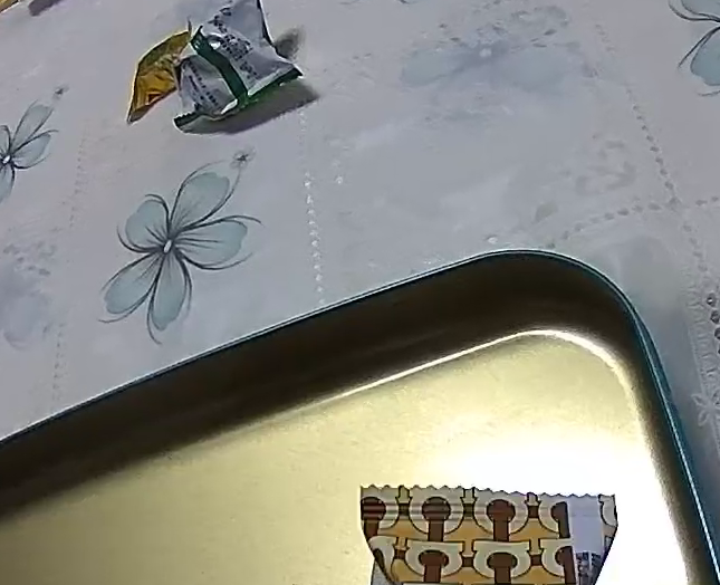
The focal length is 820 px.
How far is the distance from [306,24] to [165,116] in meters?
0.080

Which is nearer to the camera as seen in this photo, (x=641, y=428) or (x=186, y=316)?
(x=641, y=428)

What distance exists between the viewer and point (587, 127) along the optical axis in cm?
28.6

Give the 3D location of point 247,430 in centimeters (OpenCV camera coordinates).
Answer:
(-3.7, 4.4, 27.1)

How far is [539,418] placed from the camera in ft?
0.760

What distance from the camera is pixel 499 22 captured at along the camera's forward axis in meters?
0.335

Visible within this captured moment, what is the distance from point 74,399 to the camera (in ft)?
1.070

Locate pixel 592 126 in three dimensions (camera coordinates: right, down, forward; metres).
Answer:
(0.080, -0.061, 0.286)

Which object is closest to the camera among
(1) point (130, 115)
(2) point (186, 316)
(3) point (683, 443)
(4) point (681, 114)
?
(3) point (683, 443)

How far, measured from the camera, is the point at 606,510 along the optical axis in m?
0.141

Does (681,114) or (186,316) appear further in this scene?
(186,316)

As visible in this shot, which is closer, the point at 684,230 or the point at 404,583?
the point at 404,583

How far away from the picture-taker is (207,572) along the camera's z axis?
9.95 inches

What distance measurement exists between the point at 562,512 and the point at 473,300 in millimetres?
106

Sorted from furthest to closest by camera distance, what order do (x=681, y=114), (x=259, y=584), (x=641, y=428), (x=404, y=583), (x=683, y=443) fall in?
(x=681, y=114), (x=259, y=584), (x=641, y=428), (x=683, y=443), (x=404, y=583)

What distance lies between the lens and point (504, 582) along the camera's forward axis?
0.439 feet

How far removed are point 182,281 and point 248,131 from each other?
7.8cm

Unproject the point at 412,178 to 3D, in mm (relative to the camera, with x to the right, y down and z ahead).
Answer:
(19, -42, 307)

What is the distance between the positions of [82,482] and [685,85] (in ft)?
0.856

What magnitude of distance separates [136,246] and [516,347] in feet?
0.609

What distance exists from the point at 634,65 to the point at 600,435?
0.150 metres

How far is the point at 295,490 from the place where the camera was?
254 mm

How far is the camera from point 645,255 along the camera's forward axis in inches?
9.85
